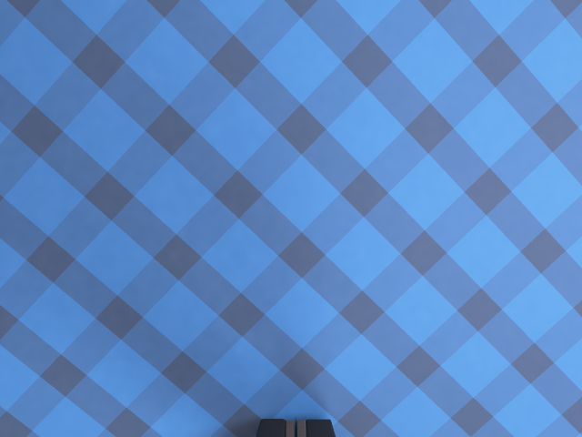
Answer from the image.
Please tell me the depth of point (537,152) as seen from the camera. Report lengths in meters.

0.118 meters from the camera.

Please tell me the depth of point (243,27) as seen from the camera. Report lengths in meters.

0.110 meters from the camera.

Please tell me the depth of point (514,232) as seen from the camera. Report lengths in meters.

0.122 meters from the camera.

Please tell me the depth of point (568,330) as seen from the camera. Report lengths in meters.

0.128 meters from the camera.

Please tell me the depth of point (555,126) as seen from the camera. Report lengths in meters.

0.117 meters from the camera.

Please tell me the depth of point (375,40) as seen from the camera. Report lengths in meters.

0.112 meters from the camera.

